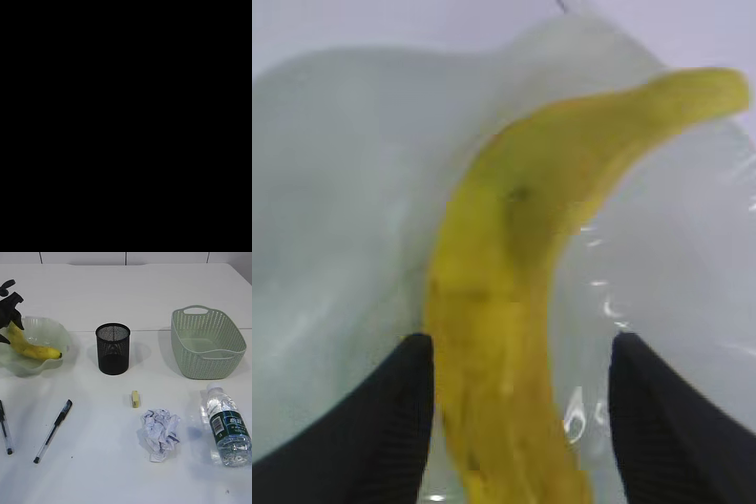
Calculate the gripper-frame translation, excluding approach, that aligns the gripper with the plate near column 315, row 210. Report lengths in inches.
left by 2.5 in and up by 0.9 in

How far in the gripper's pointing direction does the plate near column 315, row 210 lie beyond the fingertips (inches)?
approx. 2.1 in

